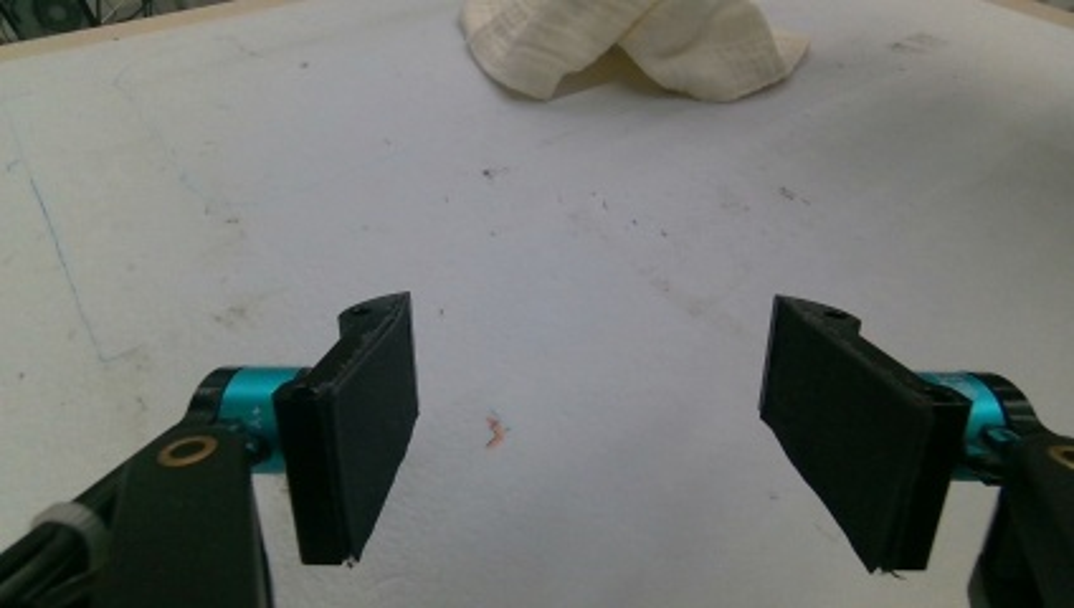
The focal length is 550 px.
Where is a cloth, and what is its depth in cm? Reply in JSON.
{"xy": [634, 44], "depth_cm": 31.3}
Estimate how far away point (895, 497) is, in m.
0.07
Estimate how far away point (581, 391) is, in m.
0.19
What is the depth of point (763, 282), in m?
0.23
